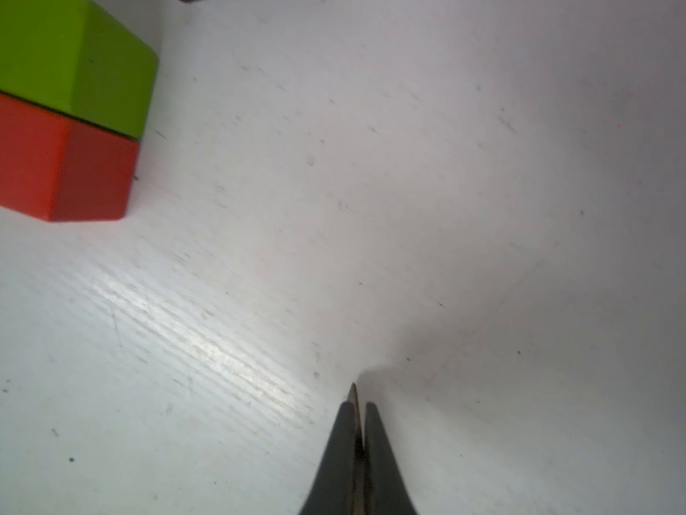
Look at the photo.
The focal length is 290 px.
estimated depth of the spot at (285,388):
4.9 inches
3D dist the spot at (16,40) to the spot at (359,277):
4.8 inches
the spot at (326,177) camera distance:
4.4 inches
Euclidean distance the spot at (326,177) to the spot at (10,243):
4.9 inches
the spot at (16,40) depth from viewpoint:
3.2 inches
